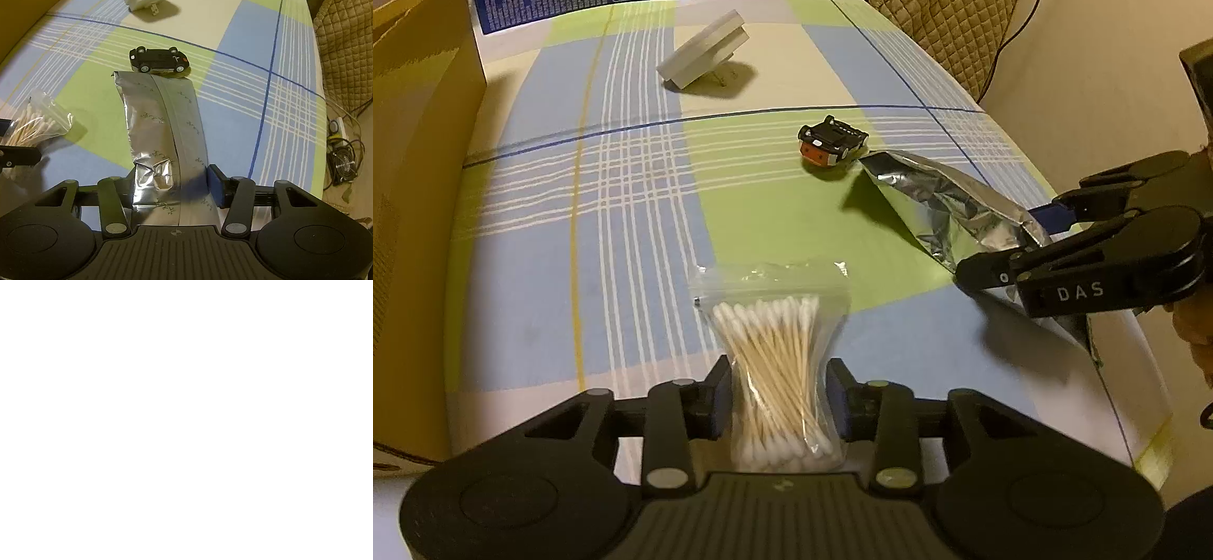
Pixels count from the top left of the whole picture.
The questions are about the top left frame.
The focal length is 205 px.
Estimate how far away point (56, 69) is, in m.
0.227
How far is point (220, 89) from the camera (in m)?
0.221
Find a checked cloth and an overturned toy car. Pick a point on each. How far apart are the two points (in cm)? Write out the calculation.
Checked cloth: at (245, 21), depth ≈ 28.6 cm
Overturned toy car: at (159, 60), depth ≈ 21.3 cm
Difference in the image plane ≈ 15.8 cm
Depth difference = 28.6 - 21.3 = 7.3 cm
Distance = sqrt(difference in the image plane^2 + depth difference^2) = sqrt(15.8^2 + 7.3^2) = 17.4 cm
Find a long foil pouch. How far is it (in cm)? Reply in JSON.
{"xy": [165, 128], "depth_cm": 12.4}
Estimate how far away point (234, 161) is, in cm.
18.4
